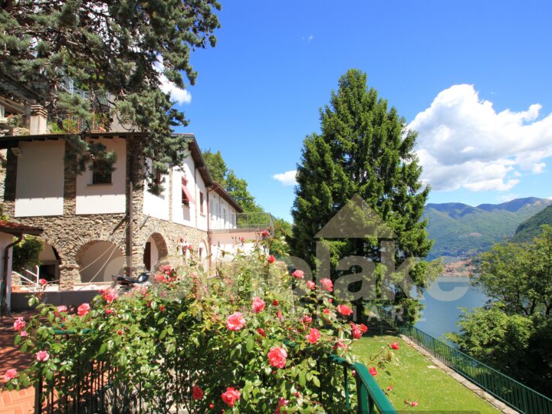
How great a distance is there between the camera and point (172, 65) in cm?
814

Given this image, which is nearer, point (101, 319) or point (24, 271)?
point (101, 319)

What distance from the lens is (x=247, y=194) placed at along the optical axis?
45.6 m

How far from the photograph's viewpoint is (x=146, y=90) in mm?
7764

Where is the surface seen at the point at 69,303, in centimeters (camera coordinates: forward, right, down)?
(1081, -687, 321)

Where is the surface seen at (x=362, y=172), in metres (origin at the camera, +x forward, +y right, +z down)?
(14.80, 4.08, -1.64)

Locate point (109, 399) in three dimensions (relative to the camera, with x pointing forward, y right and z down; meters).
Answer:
(3.05, -1.57, 1.82)

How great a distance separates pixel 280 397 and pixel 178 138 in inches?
333

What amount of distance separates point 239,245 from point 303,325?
1355 mm

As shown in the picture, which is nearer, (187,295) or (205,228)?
(187,295)

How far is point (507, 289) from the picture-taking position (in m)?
17.1

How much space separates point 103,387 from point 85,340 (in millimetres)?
638

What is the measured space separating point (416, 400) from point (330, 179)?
29.6ft

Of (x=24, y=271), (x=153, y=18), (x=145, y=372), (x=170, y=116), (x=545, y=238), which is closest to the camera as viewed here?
(x=145, y=372)

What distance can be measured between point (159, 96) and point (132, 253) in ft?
20.8

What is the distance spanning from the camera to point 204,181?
20685mm

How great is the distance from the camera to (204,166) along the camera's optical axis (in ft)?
62.6

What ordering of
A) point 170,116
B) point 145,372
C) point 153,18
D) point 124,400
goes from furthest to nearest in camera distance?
point 170,116 → point 153,18 → point 124,400 → point 145,372

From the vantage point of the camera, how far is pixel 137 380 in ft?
7.68

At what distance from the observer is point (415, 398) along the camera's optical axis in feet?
25.7

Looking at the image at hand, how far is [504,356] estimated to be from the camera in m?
13.3

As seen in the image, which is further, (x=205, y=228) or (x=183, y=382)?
(x=205, y=228)

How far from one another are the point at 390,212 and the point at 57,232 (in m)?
13.4
